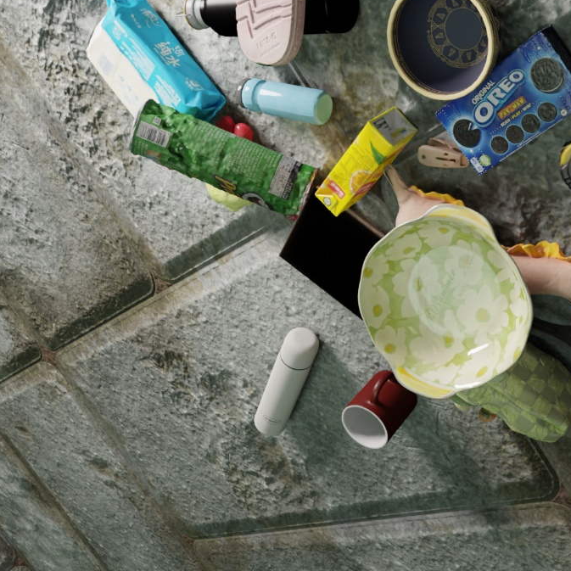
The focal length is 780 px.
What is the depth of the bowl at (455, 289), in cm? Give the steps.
Opposite edges: (398, 225), (484, 384)
True size across the line of sight ≈ 19.2 cm
Size in pixels = √((484 - 398)² + (384 - 225)²) = 181 px
Distance from the camera = focal length · true size / size in pixels = 780 · 19.2 / 181 = 82.7 cm
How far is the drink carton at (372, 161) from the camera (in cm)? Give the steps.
Opposite edges: (403, 113), (327, 208)
True size across the line of sight ≈ 14.0 cm
Size in pixels = √((403 - 327)² + (208 - 113)²) = 122 px
Distance from the camera = focal length · true size / size in pixels = 780 · 14.0 / 122 = 89.5 cm
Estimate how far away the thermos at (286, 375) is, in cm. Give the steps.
Opposite edges: (307, 328), (264, 435)
True size across the line of sight ≈ 17.6 cm
Size in pixels = √((307 - 264)² + (435 - 328)²) = 115 px
Distance from the camera = focal length · true size / size in pixels = 780 · 17.6 / 115 = 119.4 cm
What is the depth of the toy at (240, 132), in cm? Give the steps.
Opposite edges: (232, 117), (226, 207)
True size across the line of sight ≈ 11.8 cm
Size in pixels = √((232 - 226)² + (207 - 117)²) = 90 px
Distance from the camera = focal length · true size / size in pixels = 780 · 11.8 / 90 = 102.3 cm
